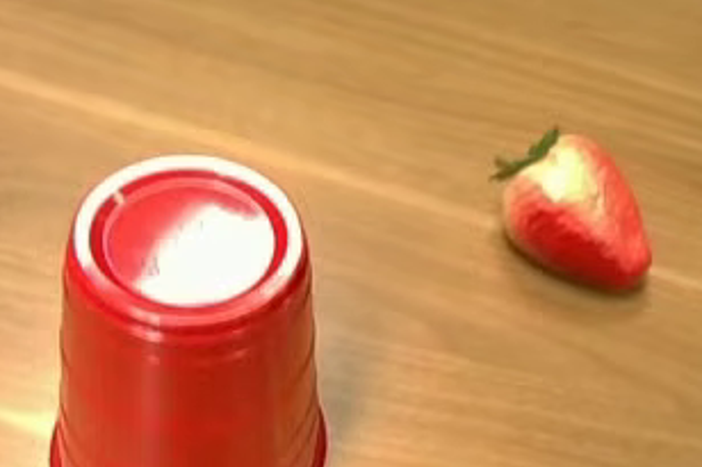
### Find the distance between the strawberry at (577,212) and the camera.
Approx. 38.8 centimeters

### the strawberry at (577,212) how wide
Approx. 5.7 centimeters

